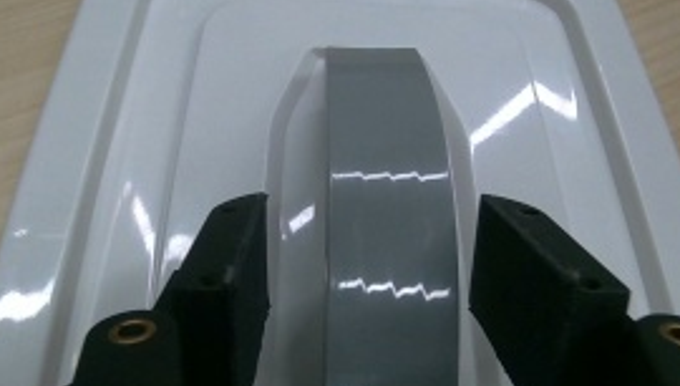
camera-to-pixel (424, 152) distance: 0.112 meters.
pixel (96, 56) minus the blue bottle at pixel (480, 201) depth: Can't see any blue bottle.
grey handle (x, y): (384, 213)
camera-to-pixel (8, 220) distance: 0.131 meters.
